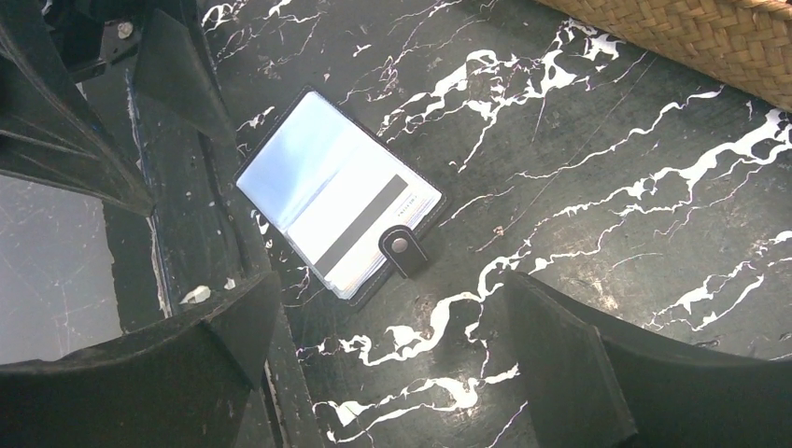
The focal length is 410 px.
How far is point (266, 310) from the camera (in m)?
0.133
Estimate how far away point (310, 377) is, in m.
0.278
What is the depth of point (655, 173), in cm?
23.2
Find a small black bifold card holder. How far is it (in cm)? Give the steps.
Pixel: (284, 182)
Edges: (300, 254), (388, 149)
Apparent span = sqrt((388 - 300)^2 + (254 - 149)^2) = 137 px
Physical span: about 9.7 cm
Depth = focal length * physical span / apparent span = 410 * 9.7 / 137 = 29.0 cm
